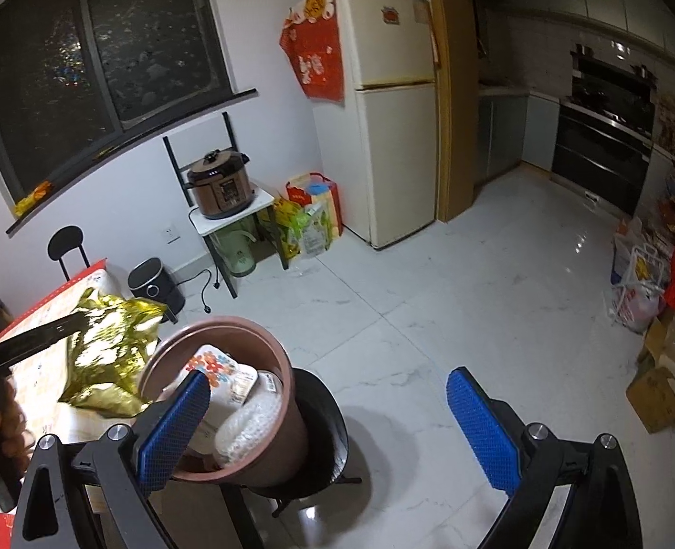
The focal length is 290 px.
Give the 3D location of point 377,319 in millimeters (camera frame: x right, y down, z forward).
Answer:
(178, 196, 1273)

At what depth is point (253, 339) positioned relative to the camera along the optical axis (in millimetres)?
424

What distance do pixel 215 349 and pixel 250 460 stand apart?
0.707 feet

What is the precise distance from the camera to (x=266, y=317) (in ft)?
4.49

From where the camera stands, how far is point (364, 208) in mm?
1482

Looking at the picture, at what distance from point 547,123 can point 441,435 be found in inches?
100.30

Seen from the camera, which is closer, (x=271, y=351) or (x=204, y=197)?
(x=271, y=351)

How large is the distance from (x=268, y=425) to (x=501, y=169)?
2.56m

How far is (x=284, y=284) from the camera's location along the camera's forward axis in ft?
4.97

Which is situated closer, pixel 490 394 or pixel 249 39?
pixel 490 394

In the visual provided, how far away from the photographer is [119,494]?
0.04m

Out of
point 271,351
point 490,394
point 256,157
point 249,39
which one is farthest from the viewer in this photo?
point 256,157

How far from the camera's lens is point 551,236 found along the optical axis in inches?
60.80

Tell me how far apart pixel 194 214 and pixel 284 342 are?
2.587ft

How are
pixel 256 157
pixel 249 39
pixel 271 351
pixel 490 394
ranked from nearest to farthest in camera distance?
pixel 271 351 < pixel 490 394 < pixel 249 39 < pixel 256 157

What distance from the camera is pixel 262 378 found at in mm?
441

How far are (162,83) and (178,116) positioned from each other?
0.26m

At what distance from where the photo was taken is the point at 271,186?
170.7 centimetres

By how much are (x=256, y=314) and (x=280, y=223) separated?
20.02 inches

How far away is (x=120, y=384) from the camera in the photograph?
19.7 cm

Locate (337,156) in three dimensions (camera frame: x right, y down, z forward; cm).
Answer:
(0.3, -62.5, 146.4)

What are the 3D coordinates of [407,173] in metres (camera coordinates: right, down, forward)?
(0.354, -0.511, 1.395)

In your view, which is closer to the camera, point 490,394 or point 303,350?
point 490,394
